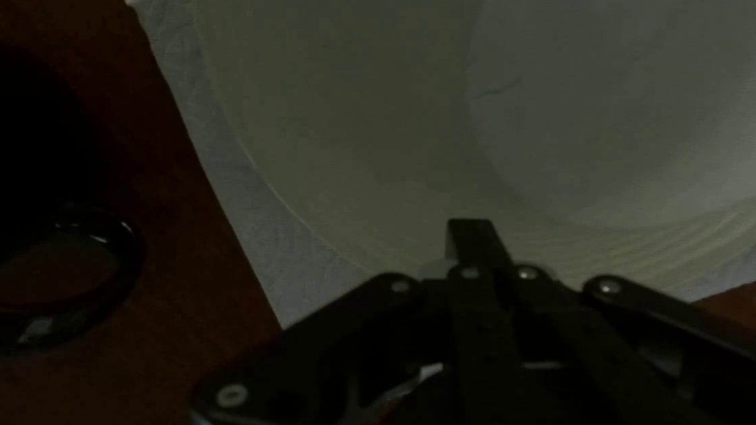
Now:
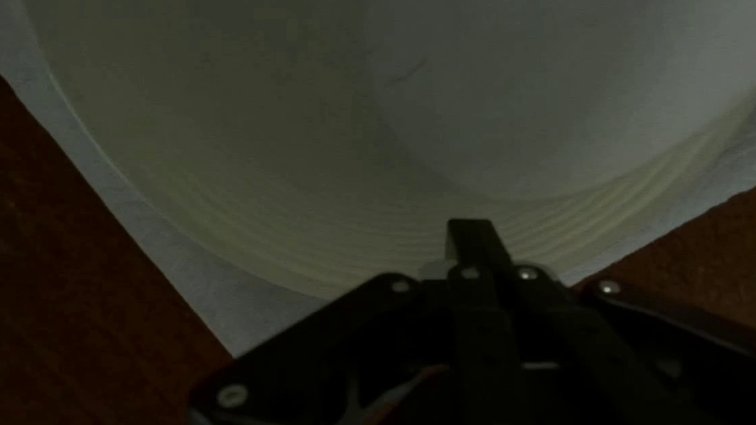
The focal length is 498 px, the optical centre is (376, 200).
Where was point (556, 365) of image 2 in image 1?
on the gripper
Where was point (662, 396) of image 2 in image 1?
on the gripper
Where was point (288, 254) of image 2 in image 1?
hidden
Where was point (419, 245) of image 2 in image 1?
hidden
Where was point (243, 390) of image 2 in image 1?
on the gripper
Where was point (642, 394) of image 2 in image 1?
on the gripper
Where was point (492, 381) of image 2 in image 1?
on the gripper
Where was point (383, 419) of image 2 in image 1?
on the gripper
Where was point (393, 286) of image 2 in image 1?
on the gripper
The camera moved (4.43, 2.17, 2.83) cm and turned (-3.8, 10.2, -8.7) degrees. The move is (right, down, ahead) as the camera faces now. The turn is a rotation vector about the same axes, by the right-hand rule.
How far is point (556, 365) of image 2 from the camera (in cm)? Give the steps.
Same point in image 1: it moves with the camera, so can't triangulate
Depth by eye ≈ 9.7 cm
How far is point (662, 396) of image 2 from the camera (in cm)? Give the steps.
Same point in image 1: it moves with the camera, so can't triangulate
Depth by eye ≈ 7.7 cm
